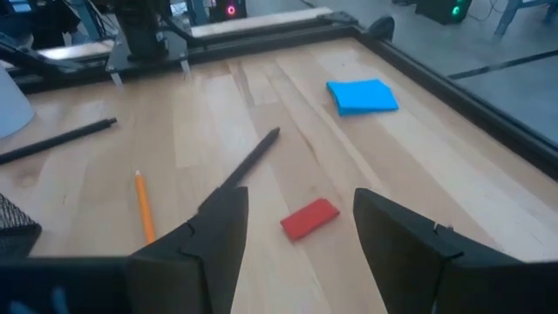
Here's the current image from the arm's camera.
1. Where should a text box go to avoid covering the pencil at (143, 205), left or right?
A) right B) left
A
2. When passing the pencil at (143, 205) over to the black pen at (248, 161), does the object travel leftward in the photo?
A) yes B) no
B
